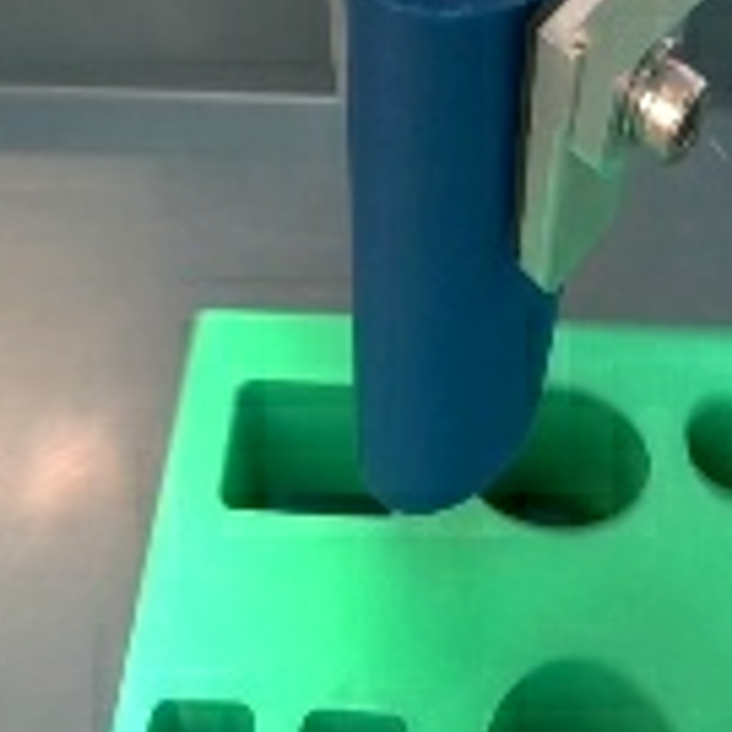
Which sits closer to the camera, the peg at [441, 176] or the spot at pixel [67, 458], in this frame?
peg at [441, 176]
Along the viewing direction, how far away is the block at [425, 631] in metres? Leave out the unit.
0.226
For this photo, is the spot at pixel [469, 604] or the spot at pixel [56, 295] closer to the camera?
spot at pixel [469, 604]
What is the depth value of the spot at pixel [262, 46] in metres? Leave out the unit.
0.393
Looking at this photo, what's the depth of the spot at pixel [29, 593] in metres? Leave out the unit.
0.293
